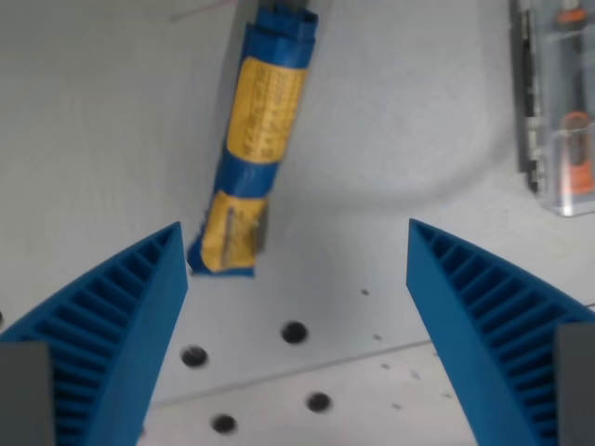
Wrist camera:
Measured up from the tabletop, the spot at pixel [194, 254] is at 1.0 inches.
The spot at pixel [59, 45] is 0.0 inches above the tabletop.
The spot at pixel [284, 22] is 1.4 inches above the tabletop.
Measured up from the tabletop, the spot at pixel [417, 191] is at 0.0 inches.
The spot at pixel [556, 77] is 0.6 inches above the tabletop.
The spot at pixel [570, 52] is 0.6 inches above the tabletop.
